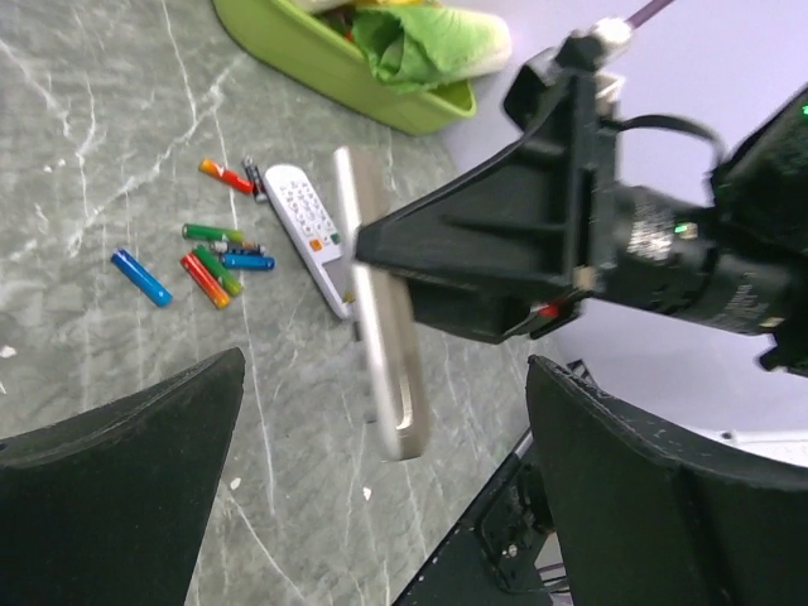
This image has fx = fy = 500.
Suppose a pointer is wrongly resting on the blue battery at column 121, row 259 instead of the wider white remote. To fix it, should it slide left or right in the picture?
Right
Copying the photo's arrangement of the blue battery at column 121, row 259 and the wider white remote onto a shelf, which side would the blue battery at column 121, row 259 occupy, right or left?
Left
